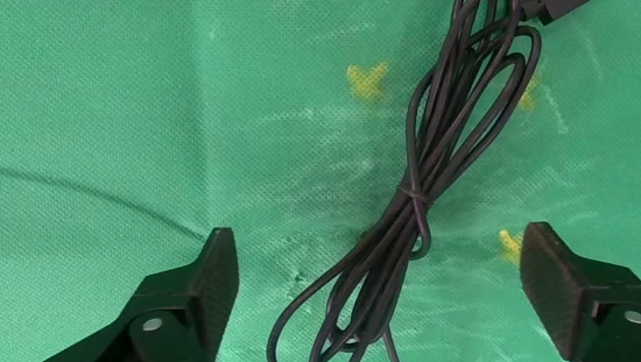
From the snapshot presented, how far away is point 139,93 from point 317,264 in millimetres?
82

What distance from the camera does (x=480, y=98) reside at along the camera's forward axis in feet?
0.567

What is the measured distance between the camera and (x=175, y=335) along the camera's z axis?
10.0 centimetres

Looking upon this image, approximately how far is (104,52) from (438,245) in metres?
0.129

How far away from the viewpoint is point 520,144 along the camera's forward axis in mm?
180

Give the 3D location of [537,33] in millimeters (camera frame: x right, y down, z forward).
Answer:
(71, -48, 165)

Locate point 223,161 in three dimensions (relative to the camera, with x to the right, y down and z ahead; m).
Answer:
(-0.032, -0.006, 0.173)

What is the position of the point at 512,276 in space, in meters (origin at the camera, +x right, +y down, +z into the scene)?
(0.074, 0.037, 0.189)

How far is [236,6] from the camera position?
0.165 m

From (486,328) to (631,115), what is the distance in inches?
3.78

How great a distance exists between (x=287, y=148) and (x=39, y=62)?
8.1cm

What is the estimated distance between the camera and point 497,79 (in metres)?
0.172

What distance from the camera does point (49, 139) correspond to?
0.551 ft

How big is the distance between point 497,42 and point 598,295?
8.7 centimetres

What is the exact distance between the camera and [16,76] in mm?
164

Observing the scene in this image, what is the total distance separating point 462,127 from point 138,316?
11.0cm

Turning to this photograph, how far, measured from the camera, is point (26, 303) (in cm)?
17.7

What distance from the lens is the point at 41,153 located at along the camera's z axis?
0.553 ft
